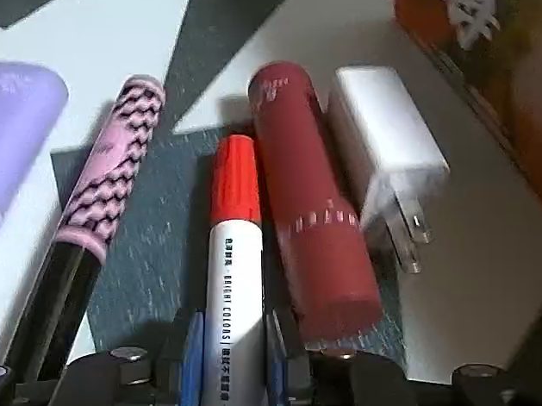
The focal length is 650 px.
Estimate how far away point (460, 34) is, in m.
0.224
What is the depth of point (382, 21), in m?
0.271
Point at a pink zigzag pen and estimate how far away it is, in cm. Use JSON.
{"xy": [107, 195], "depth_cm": 18.3}
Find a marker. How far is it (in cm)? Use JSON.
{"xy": [236, 281], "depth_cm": 15.0}
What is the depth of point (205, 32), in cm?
26.4
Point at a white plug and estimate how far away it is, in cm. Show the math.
Pixel: (387, 152)
Edge pixels: (350, 179), (440, 151)
Apparent size = sqrt((440 - 350)^2 + (179 - 151)^2) = 94 px
True size: about 2.6 cm
Depth = focal length * true size / apparent size = 650 * 2.6 / 94 = 18.0 cm
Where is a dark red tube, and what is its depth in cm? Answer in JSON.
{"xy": [314, 212], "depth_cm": 16.5}
